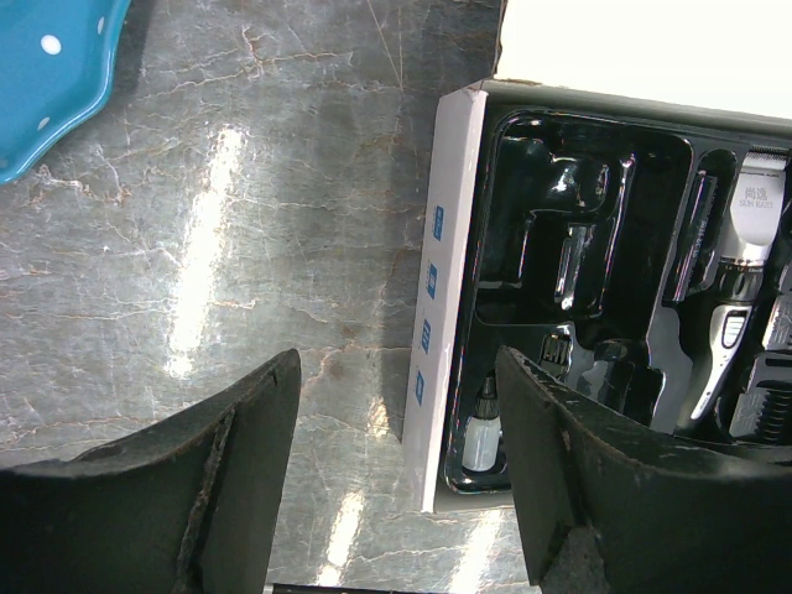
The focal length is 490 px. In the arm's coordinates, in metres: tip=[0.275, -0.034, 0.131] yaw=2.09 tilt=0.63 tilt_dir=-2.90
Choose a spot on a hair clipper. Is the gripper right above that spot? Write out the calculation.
Hair clipper: at (757, 218)
Spot straight below the gripper: (355, 272)
Error right in the picture: about 0.210 m
Error up in the picture: about 0.030 m
Picture right, in the arm's axes = (cos(yaw), sin(yaw)) = (cos(2.09), sin(2.09)) = (-0.496, 0.868)
Picture up, in the arm's axes = (-sin(yaw), cos(yaw)) = (-0.868, -0.496)
Move = error right * picture right + error up * picture up = 0.210 * (-0.496, 0.868) + 0.030 * (-0.868, -0.496) = (-0.130, 0.167) m
New position = tip + move = (0.275, -0.034) + (-0.130, 0.167) = (0.145, 0.133) m
Length of the move = sqrt((-0.130)^2 + 0.167^2) = 0.212 m
Lined up (within 0.02 m)? 0.212 >= 0.02, so no
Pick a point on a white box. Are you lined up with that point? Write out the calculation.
White box: at (439, 309)
Spot straight below the gripper: (355, 272)
Error right in the picture: about 0.034 m
Error up in the picture: about -0.008 m
Picture right, in the arm's axes = (cos(yaw), sin(yaw)) = (cos(2.09), sin(2.09)) = (-0.496, 0.868)
Picture up, in the arm's axes = (-sin(yaw), cos(yaw)) = (-0.868, -0.496)
Move = error right * picture right + error up * picture up = 0.034 * (-0.496, 0.868) + (-0.008) * (-0.868, -0.496) = (-0.010, 0.033) m
New position = tip + move = (0.275, -0.034) + (-0.010, 0.033) = (0.265, -0.001) m
Length of the move = sqrt((-0.010)^2 + 0.033^2) = 0.034 m
Lined up (within 0.02 m)? 0.034 >= 0.02, so no
